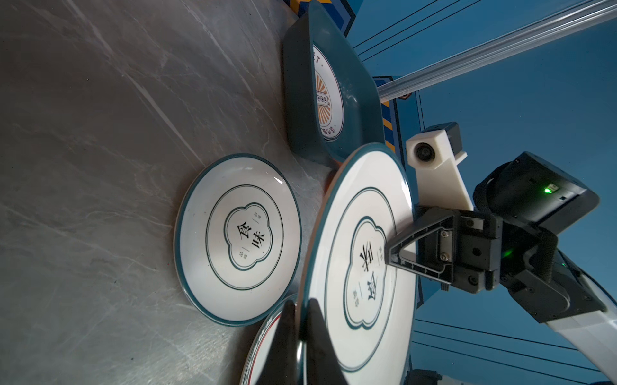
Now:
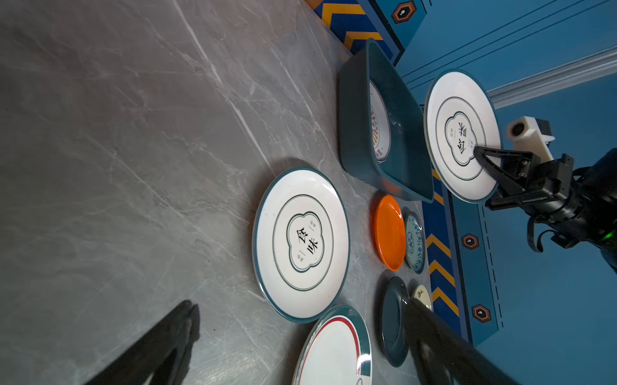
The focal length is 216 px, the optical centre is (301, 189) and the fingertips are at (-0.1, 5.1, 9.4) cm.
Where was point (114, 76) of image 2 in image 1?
out of view
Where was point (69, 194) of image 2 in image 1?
out of view
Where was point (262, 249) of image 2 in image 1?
[190, 254]
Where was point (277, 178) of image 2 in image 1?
[205, 171]
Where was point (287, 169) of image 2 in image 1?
[220, 157]
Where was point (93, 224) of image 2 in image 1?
out of view
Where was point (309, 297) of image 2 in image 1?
[256, 295]
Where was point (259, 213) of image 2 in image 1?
[181, 215]
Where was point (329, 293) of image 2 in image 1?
[279, 286]
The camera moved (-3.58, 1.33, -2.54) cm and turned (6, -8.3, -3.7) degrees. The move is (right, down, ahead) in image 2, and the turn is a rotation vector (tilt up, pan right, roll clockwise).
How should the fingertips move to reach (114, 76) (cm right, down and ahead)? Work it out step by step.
Match in image 1: out of view, so can't triangulate
Depth by eye ≈ 17.0 cm
Right of the camera ≈ -14.7 cm
Down from the camera ≈ -8.3 cm
Offset = (right, down, depth) - fingertips = (-14.7, -8.3, 17.0) - (-0.1, 5.1, 9.4) = (-14.6, -13.4, 7.6) cm
Would closing now pinch that exact spot? no
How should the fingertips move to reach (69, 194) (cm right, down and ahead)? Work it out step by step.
Match in image 1: out of view, so can't triangulate
Depth by eye ≈ 14.4 cm
Right of the camera = (x - centre x) * depth / focal length = (69 - 301) * 14.4 / 216 = -15.5 cm
Down from the camera = (y - centre y) * depth / focal length = (194 - 189) * 14.4 / 216 = 0.3 cm
Offset = (right, down, depth) - fingertips = (-15.5, 0.3, 14.4) - (-0.1, 5.1, 9.4) = (-15.4, -4.8, 5.0) cm
Would closing now pinch that exact spot? no
